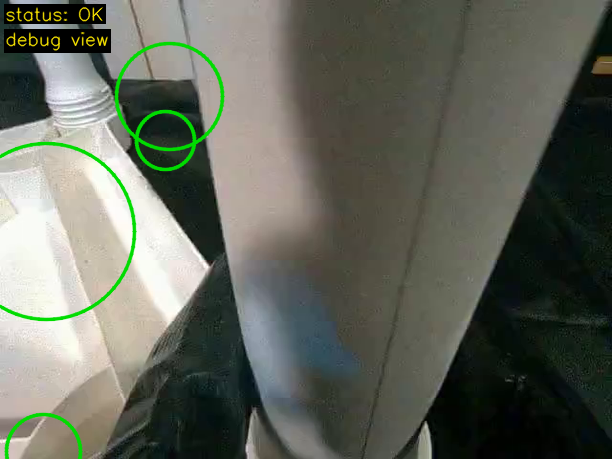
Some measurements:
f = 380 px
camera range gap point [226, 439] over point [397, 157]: 2.2 cm.
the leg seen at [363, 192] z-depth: 4.8 cm.
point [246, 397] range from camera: 7.4 cm.
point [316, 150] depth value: 4.6 cm.
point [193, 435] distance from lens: 5.9 cm.
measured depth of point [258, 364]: 7.1 cm.
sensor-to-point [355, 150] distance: 4.5 cm.
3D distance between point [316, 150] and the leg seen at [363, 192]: 0.8 cm.
